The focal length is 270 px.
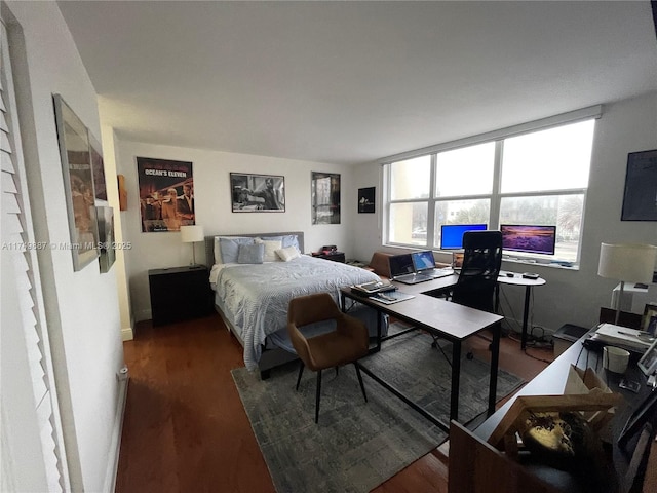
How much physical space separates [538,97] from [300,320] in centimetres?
285

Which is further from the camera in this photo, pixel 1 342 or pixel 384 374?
pixel 384 374

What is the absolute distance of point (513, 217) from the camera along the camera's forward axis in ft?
11.0

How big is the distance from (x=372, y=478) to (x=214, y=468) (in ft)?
2.95

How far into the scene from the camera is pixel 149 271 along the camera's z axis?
3.56 metres

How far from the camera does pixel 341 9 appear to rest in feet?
4.47

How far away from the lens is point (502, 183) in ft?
11.2

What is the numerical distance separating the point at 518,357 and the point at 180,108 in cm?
410

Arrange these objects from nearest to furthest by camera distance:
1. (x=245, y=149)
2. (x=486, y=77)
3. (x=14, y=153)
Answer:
(x=14, y=153) → (x=486, y=77) → (x=245, y=149)

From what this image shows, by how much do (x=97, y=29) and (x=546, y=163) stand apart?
4.15 metres

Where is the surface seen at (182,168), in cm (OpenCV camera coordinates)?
(-211, -112, 386)

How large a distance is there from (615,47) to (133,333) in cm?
501

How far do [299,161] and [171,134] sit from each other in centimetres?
216

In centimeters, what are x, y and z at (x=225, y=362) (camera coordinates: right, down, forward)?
(-102, 114, 263)

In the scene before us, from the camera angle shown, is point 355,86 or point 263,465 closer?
point 263,465

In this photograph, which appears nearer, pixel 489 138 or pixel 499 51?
pixel 499 51

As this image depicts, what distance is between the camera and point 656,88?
2246mm

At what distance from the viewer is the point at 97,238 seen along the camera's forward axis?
1.57 meters

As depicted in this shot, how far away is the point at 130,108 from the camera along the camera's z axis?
2.50 meters

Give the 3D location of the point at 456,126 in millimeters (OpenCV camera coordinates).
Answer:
(1513, -1416, 3168)

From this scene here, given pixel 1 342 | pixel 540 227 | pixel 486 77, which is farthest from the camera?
pixel 540 227

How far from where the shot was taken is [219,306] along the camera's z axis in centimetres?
363

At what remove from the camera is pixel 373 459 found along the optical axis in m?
1.57
